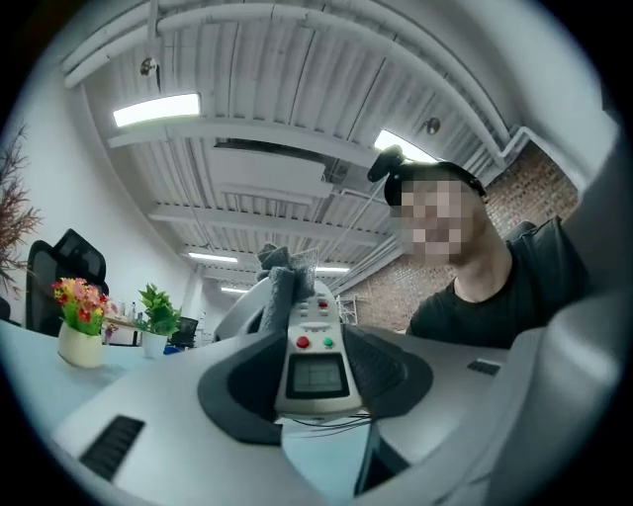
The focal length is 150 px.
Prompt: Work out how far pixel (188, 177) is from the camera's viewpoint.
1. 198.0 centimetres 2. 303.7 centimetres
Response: 1. 198.0 centimetres

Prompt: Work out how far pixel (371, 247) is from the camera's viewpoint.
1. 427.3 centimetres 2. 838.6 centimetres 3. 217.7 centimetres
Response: 1. 427.3 centimetres

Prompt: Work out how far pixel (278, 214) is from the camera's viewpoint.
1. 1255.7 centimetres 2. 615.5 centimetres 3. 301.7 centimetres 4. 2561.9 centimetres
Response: 3. 301.7 centimetres

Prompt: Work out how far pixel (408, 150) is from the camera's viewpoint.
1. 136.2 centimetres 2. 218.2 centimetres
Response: 1. 136.2 centimetres

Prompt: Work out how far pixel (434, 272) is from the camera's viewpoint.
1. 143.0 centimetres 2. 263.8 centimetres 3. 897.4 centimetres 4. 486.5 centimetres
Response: 2. 263.8 centimetres

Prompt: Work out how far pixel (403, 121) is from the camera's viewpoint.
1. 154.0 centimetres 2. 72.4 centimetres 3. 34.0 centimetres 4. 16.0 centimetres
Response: 1. 154.0 centimetres

